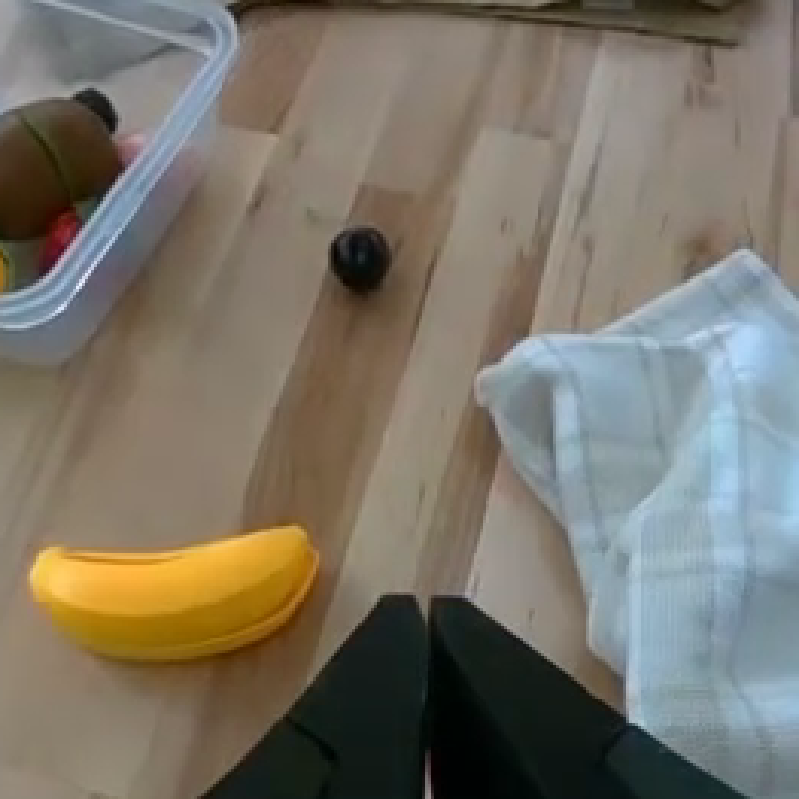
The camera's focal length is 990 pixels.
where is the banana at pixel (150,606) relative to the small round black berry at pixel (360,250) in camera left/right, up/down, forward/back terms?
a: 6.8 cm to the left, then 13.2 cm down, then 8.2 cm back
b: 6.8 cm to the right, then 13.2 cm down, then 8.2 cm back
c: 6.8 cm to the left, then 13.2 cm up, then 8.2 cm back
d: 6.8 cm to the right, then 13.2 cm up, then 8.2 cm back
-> a: 6.8 cm to the left, then 13.2 cm down, then 8.2 cm back
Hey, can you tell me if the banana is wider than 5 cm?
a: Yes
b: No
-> b: No
